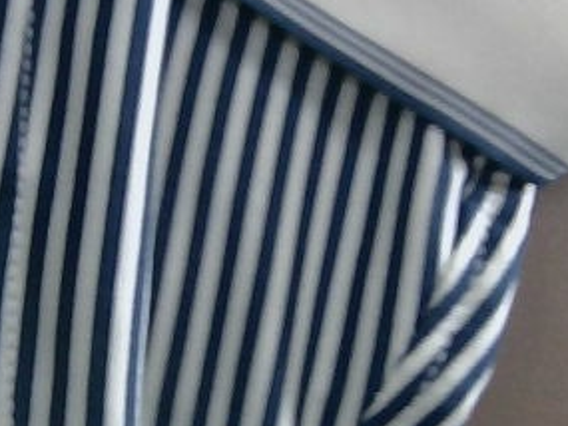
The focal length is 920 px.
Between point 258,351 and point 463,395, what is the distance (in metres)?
0.034

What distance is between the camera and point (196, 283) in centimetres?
14.9

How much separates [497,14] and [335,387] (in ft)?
0.222

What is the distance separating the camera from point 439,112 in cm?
15.8

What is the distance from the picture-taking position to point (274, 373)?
0.148 meters

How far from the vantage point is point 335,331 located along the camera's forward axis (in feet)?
0.496

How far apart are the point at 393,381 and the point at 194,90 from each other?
0.190 ft

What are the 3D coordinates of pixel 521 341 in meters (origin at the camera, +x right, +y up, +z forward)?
(0.041, -0.023, 0.166)

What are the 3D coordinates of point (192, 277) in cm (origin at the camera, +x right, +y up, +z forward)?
(-1.5, -1.1, 14.9)

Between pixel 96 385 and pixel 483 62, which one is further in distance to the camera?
pixel 483 62

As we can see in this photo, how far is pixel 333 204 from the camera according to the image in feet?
0.509

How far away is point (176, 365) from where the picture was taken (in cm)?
14.6

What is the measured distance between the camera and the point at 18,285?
0.138m

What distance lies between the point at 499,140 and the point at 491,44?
0.016 m

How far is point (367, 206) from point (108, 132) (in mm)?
45

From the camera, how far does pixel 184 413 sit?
14.6 cm

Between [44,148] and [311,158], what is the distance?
44mm

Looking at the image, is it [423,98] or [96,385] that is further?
[423,98]

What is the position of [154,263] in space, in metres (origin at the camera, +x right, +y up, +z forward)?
(-0.021, -0.008, 0.148)

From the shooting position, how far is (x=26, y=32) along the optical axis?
0.142m
